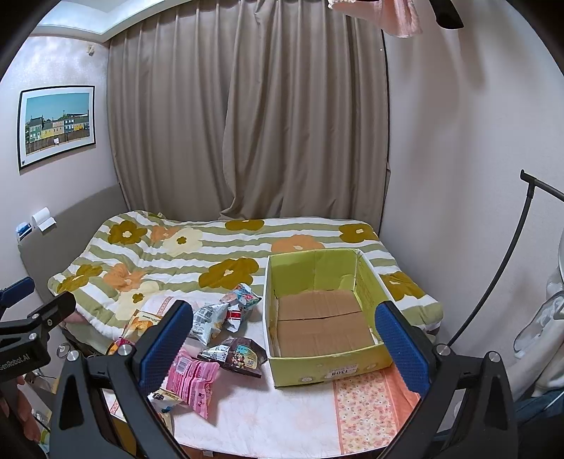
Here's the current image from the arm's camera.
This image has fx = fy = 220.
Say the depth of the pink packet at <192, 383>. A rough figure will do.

The depth is 29 centimeters.

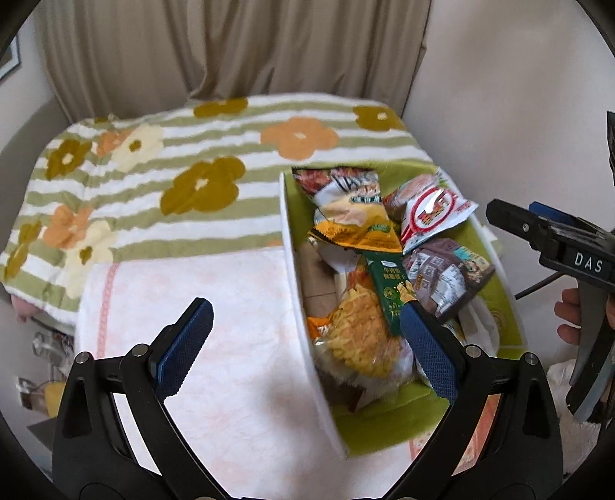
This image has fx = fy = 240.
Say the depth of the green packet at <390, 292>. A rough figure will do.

The depth is 21 centimeters.

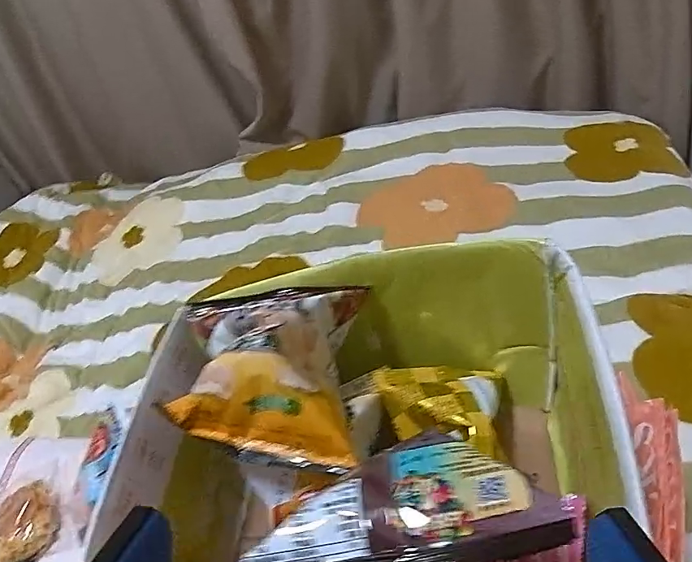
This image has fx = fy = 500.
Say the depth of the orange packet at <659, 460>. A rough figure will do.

The depth is 24 centimeters.

